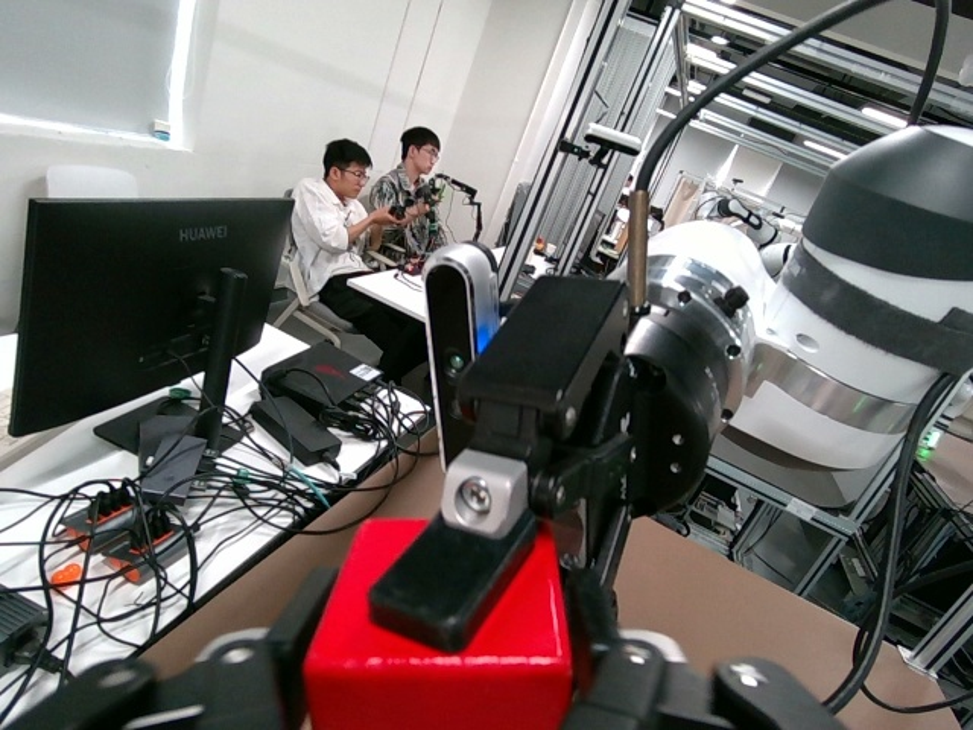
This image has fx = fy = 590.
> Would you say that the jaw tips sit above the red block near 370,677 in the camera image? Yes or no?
Yes
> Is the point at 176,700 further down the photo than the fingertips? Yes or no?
Yes
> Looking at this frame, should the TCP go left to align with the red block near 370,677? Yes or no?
Yes
